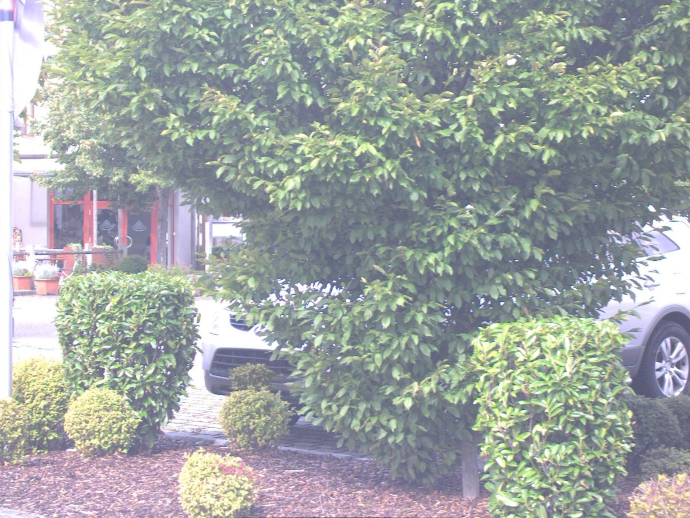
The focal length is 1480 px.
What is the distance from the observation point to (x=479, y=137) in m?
6.18

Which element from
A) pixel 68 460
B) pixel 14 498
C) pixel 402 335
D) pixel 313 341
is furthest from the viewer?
pixel 68 460

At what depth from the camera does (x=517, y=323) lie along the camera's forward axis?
22.0 feet

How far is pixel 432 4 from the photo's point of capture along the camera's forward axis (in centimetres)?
613

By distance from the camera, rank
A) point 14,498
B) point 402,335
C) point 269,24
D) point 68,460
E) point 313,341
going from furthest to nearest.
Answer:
point 68,460
point 14,498
point 313,341
point 402,335
point 269,24

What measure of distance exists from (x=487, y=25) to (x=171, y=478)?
11.4 feet

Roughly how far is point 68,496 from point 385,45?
3.52m

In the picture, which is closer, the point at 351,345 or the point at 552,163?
the point at 552,163

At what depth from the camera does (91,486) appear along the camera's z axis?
8.39 meters

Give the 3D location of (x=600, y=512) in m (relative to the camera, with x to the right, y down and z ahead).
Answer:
(1.06, 1.04, 6.13)

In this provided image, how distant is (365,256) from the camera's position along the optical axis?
6911 millimetres

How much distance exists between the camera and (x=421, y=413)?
21.8ft

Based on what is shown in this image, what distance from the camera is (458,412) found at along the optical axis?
22.0ft

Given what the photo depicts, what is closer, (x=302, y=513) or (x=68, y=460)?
(x=302, y=513)

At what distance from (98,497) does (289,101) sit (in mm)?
2907

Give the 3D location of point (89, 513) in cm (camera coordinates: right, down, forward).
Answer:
(-134, 133, 775)

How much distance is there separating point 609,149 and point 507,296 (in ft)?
2.67

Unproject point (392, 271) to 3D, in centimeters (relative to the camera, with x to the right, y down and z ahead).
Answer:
(21, 6, 664)

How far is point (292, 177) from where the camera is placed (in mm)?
6191

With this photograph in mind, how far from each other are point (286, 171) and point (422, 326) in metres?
0.95

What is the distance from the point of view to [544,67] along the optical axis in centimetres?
620

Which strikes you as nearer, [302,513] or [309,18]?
[309,18]

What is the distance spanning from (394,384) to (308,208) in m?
1.06
